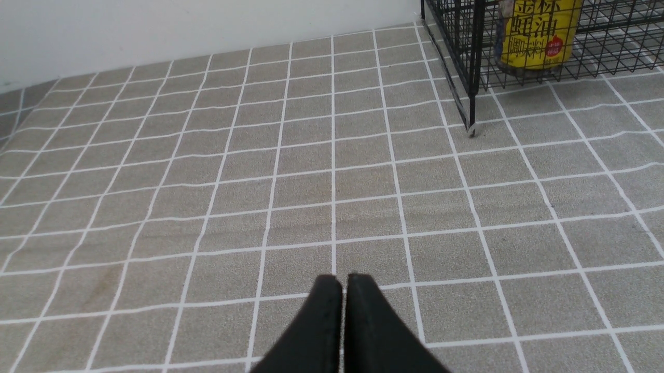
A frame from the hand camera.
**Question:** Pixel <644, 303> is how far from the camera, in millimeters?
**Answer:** Pixel <644, 303> has a depth from the camera of 263 mm.

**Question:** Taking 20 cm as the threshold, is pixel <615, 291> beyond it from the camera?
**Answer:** yes

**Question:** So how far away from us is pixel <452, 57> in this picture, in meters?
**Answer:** Pixel <452, 57> is at a depth of 0.443 m.

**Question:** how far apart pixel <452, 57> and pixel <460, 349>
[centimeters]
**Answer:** In the real scene, pixel <452, 57> and pixel <460, 349> are separated by 28.6 cm, point to point.

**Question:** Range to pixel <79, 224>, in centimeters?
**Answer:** From where the picture was taken, pixel <79, 224> is about 37.9 cm away.

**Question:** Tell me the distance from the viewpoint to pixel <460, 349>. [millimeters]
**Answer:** The range from the camera to pixel <460, 349> is 258 mm.

